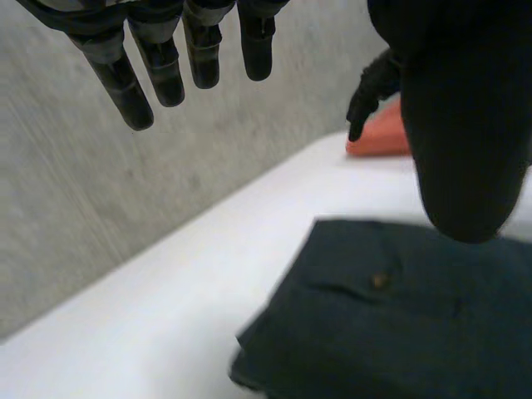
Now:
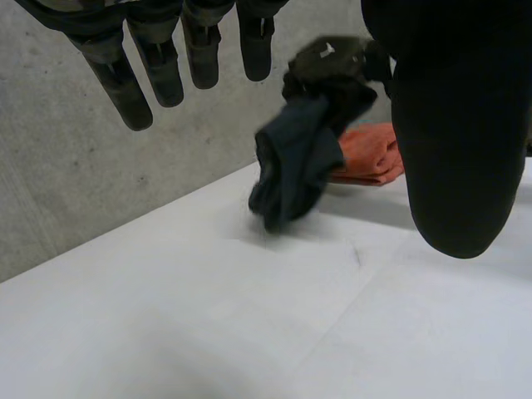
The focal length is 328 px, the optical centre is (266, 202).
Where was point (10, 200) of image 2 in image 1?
[76, 215]
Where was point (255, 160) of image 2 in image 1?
[303, 145]
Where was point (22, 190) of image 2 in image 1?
[85, 204]
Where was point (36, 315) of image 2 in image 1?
[110, 324]
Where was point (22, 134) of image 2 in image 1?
[78, 150]
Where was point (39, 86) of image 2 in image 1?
[87, 101]
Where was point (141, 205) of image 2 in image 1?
[196, 206]
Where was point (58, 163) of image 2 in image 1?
[113, 174]
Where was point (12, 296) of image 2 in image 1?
[89, 305]
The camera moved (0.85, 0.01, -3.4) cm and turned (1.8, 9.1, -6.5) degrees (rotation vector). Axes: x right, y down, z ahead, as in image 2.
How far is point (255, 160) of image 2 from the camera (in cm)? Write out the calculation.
In image 1: (303, 145)
Lens distortion: small
Without the rotation = (303, 145) rotated by (-1.8, -9.1, 6.5) degrees = (256, 157)
Shift in y = 157 - 160 = -3 px, too small to triangulate
Estimated depth ≈ 96.4 cm
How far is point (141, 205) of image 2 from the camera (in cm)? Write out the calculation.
In image 1: (196, 206)
Lens distortion: small
Without the rotation = (196, 206) rotated by (-1.8, -9.1, 6.5) degrees = (139, 205)
Shift in x = 139 - 141 = -2 px, too small to triangulate
Estimated depth ≈ 73.1 cm
